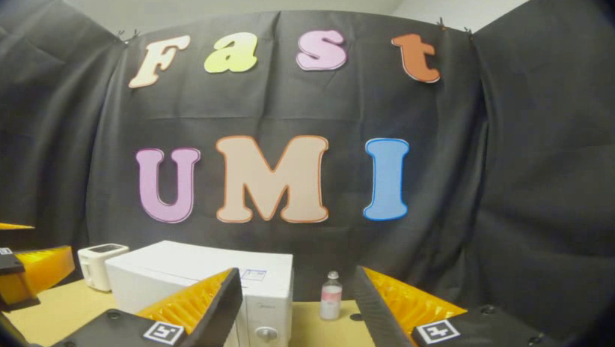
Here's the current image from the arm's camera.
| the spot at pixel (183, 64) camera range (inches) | 31.7 |
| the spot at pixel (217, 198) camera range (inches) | 30.0 |
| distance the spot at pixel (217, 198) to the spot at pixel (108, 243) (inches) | 25.5 |
